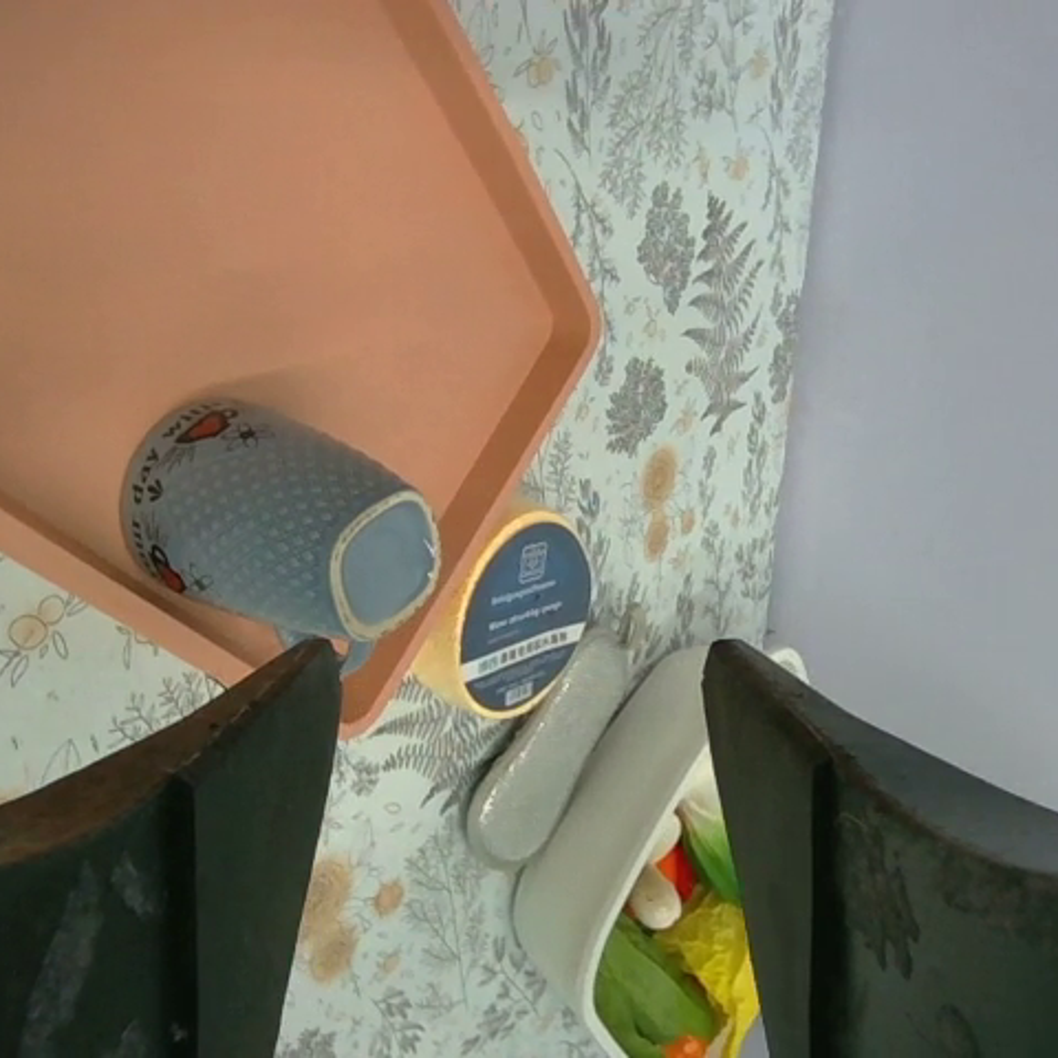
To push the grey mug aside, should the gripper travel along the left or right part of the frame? Left
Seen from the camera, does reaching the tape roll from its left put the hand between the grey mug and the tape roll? Yes
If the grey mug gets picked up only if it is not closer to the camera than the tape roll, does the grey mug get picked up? No
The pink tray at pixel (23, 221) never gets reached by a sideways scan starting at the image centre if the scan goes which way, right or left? Right
